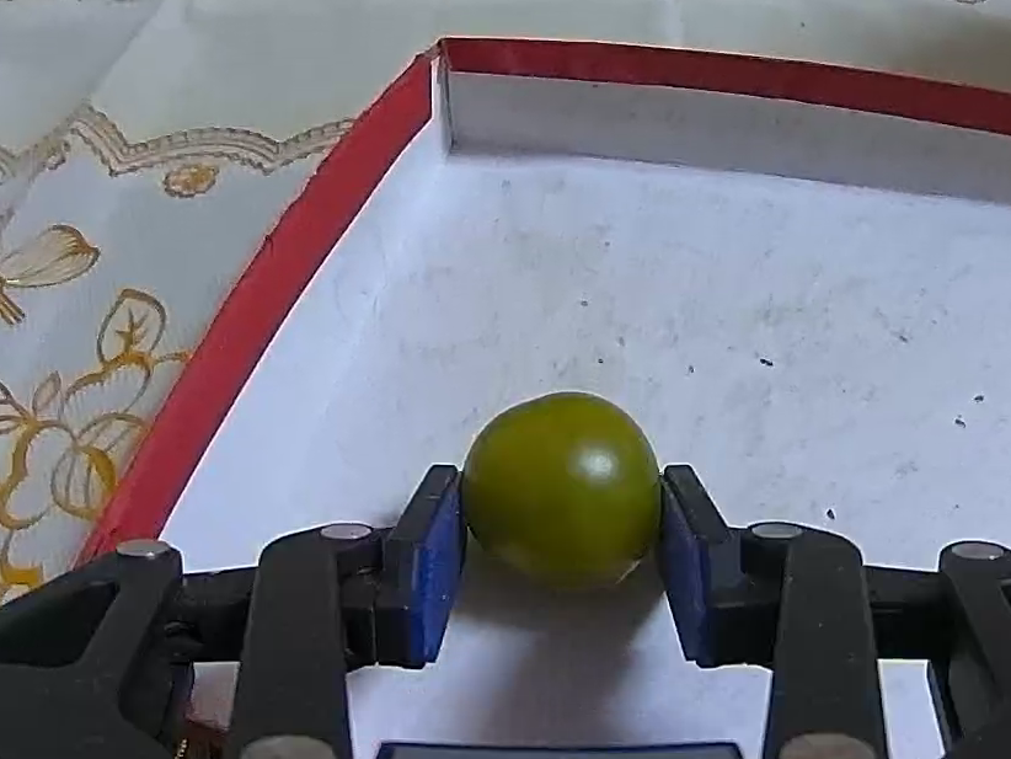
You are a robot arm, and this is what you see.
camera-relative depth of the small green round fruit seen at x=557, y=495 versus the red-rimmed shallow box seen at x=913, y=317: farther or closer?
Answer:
closer
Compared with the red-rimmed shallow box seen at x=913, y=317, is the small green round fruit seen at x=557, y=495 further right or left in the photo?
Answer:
left
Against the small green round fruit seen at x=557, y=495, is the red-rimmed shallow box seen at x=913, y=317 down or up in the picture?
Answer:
up
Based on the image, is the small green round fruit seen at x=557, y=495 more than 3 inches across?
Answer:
no
